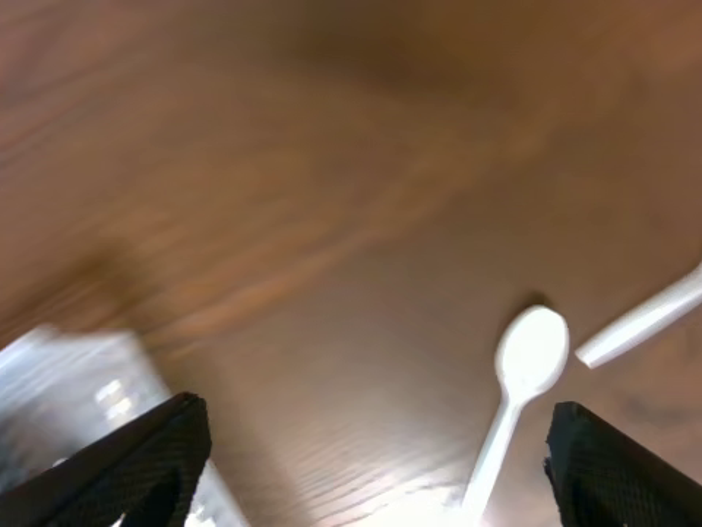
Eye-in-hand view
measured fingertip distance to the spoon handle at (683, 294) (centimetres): 31.1
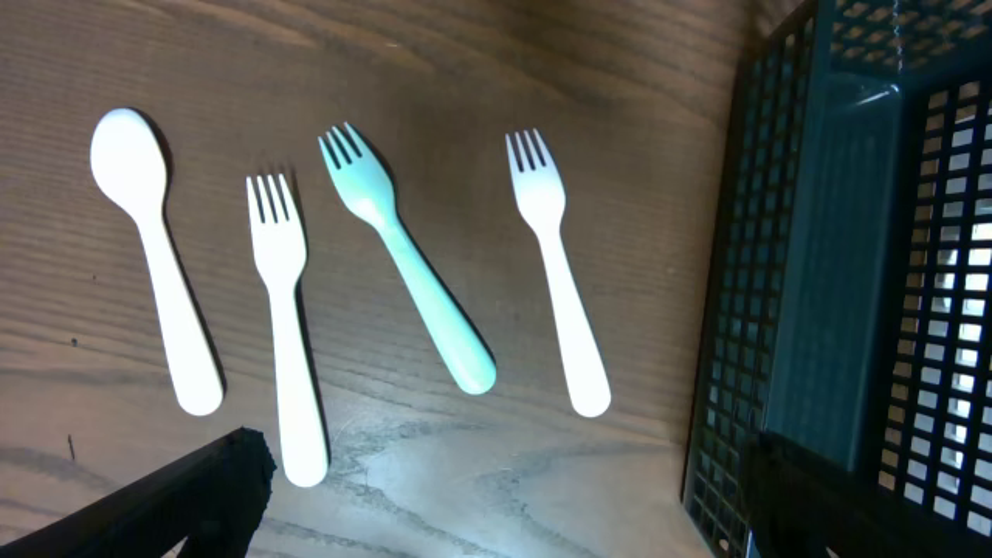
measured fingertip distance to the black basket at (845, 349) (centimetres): 27.8
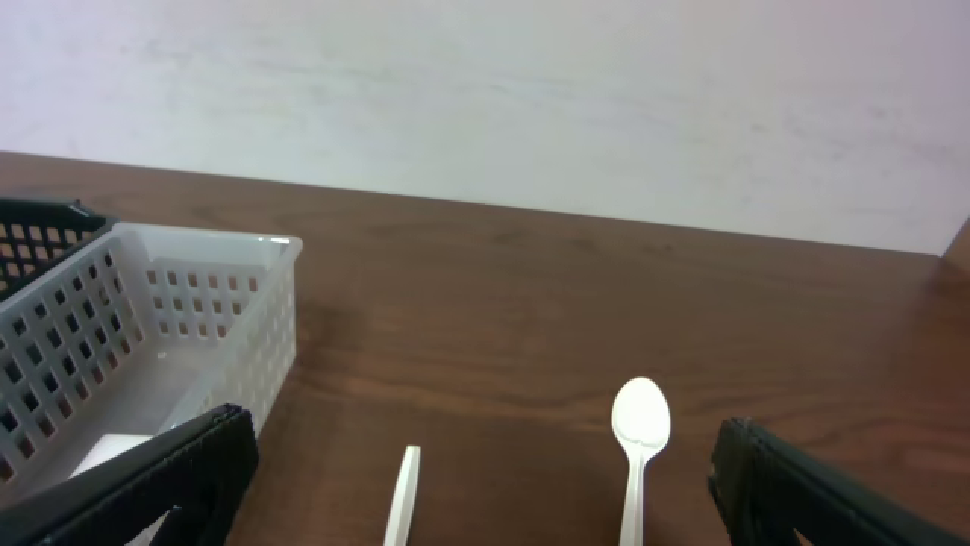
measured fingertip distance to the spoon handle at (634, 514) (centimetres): 22.1
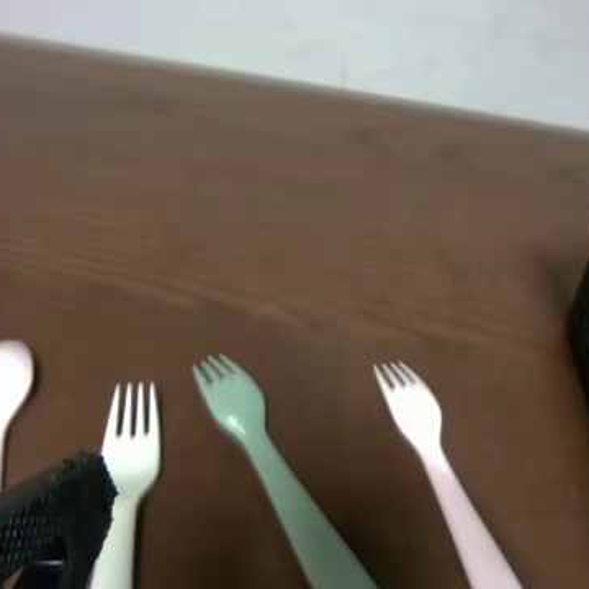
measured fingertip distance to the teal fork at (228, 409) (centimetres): 17.5
